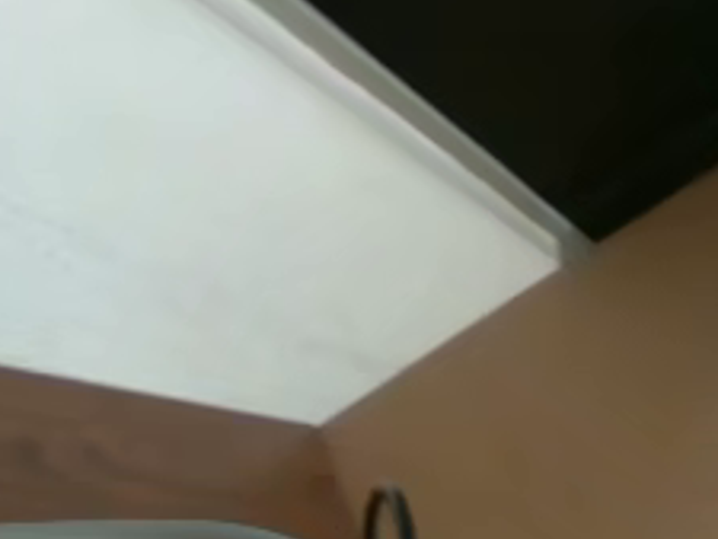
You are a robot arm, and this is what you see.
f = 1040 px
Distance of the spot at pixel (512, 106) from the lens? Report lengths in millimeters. The depth is 985 millimeters.
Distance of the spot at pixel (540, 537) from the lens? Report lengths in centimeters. Roughly 109.4 centimeters from the viewpoint.
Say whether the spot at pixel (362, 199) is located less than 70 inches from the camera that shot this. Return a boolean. true
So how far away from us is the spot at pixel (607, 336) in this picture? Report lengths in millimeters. Its depth is about 1115 millimeters.
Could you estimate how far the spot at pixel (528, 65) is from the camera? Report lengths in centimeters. 94.1 centimeters, roughly.
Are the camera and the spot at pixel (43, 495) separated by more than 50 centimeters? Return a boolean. true
